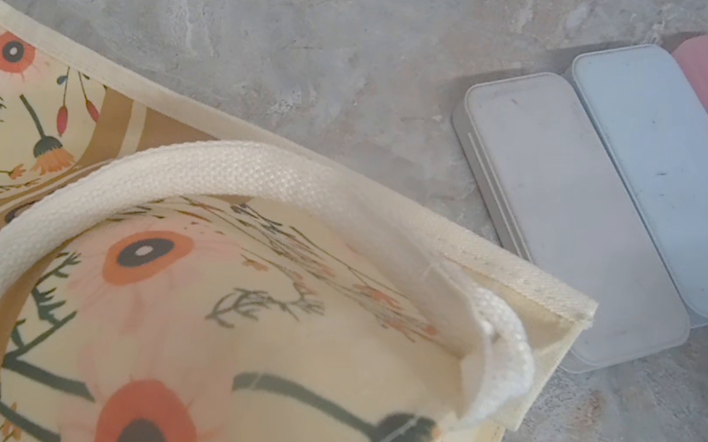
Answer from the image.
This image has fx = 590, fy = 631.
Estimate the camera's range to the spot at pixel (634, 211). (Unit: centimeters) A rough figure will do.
44
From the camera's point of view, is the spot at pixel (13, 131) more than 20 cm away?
Yes
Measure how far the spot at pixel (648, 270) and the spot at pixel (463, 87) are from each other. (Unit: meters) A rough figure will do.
0.18
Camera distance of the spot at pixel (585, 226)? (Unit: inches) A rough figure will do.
17
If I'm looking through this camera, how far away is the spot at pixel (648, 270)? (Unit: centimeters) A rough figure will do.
43
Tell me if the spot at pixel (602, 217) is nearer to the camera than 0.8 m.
Yes
